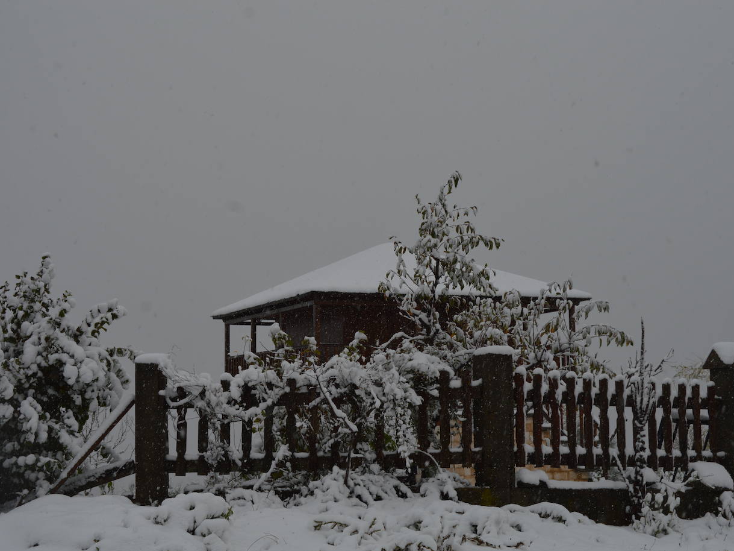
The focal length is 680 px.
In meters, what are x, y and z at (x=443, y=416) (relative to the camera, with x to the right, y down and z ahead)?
(0.72, 1.33, 6.39)

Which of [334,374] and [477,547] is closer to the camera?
[477,547]

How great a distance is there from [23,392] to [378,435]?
3.32 meters

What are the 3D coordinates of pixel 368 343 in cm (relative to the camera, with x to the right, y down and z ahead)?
(3, 163, 1625)

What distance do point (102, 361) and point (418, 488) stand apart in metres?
3.39

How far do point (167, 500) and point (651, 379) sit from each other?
4.97 meters

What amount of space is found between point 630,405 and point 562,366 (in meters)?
3.52

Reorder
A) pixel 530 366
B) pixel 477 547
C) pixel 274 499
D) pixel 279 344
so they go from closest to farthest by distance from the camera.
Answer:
pixel 477 547
pixel 274 499
pixel 279 344
pixel 530 366

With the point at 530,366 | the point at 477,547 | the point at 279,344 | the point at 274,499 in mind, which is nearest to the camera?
the point at 477,547

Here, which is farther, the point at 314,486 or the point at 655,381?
the point at 655,381

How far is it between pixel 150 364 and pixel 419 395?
2552 mm

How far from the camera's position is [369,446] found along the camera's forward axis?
669 centimetres

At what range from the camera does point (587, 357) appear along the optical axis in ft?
29.7

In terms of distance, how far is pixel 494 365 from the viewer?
6.57 metres

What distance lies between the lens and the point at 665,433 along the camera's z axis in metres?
7.43

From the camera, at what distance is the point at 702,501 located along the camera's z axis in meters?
7.27

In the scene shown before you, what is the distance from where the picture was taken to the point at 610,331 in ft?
29.2

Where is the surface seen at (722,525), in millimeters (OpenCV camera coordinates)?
(3654, 2574, 6920)

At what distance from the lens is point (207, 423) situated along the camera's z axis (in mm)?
6252

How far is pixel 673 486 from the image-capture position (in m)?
6.72

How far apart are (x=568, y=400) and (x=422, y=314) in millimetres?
2294

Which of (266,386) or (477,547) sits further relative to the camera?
(266,386)

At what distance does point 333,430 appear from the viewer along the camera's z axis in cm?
645
